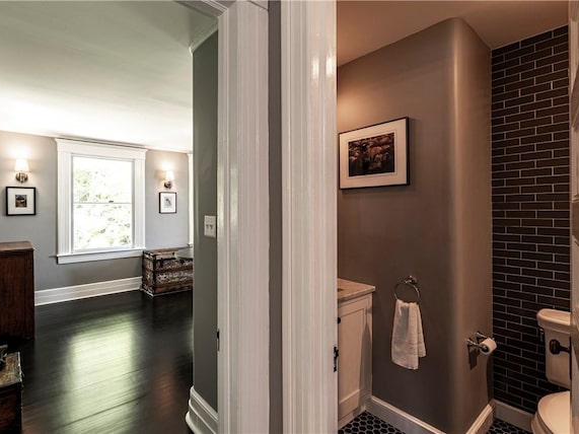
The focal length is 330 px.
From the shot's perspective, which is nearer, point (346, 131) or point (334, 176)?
point (334, 176)

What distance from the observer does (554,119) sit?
1948mm

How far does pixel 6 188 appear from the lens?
13.4ft

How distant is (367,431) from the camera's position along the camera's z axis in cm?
204

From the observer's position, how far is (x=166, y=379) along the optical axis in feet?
8.47

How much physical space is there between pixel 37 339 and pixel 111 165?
8.84 feet

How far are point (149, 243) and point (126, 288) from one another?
793mm

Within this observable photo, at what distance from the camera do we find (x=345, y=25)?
1.84 m

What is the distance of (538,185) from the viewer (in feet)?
6.56

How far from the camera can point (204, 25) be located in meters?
1.81

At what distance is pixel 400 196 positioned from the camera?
2028 millimetres

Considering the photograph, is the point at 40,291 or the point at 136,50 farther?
the point at 40,291

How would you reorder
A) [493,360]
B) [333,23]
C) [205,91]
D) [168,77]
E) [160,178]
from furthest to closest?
[160,178], [168,77], [493,360], [205,91], [333,23]

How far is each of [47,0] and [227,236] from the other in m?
1.61

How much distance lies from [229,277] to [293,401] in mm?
438

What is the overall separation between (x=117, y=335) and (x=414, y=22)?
12.5 feet

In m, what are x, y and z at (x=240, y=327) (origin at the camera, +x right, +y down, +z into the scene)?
(-0.16, 0.35, 1.04)

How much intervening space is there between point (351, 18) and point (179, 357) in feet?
9.75

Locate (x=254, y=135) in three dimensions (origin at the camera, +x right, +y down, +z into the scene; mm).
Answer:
(-117, -266, 1060)

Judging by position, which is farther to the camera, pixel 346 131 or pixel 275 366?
pixel 346 131

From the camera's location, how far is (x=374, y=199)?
2159 millimetres

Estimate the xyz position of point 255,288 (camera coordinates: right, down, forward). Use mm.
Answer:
(-114, 234, 1065)

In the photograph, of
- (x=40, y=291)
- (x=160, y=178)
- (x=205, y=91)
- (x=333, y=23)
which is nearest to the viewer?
(x=333, y=23)
